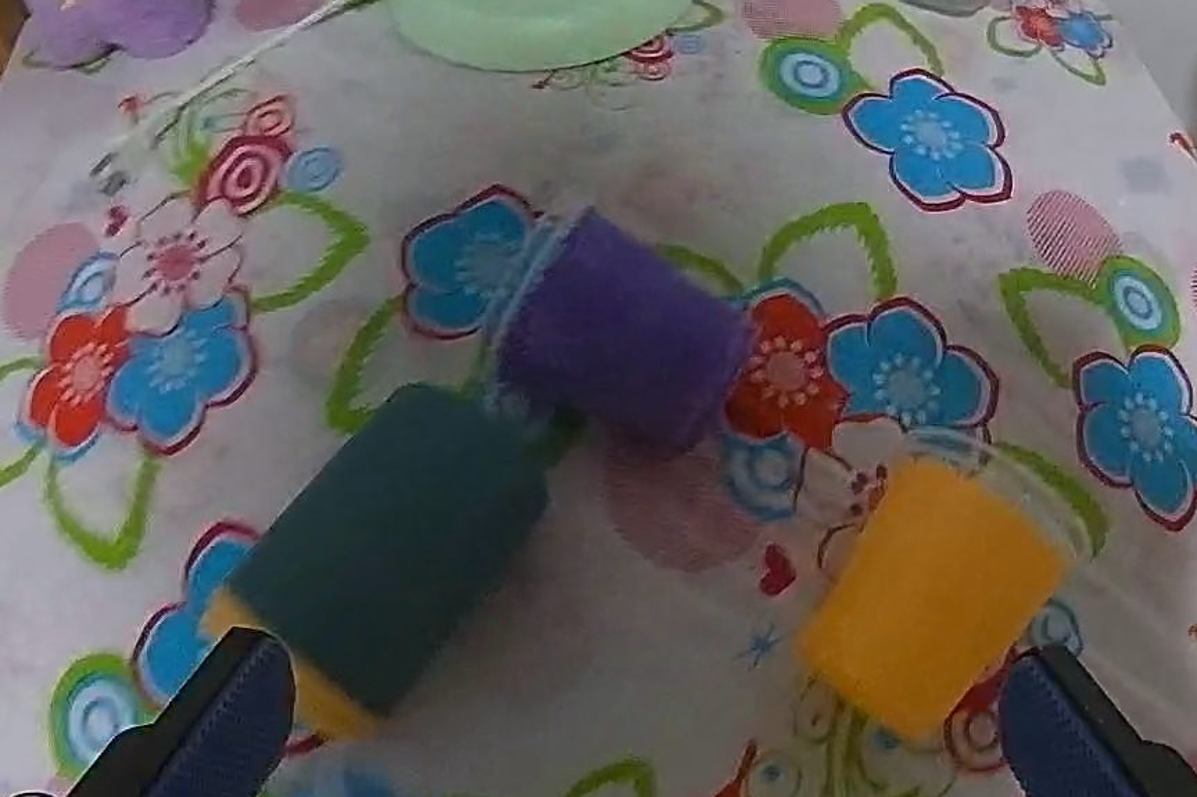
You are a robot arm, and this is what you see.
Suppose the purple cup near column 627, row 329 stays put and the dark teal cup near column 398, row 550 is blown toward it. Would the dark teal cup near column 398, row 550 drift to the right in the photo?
yes
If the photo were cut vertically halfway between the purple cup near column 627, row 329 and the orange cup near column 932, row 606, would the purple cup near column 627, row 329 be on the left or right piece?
left
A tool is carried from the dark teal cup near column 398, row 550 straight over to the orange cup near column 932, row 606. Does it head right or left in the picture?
right
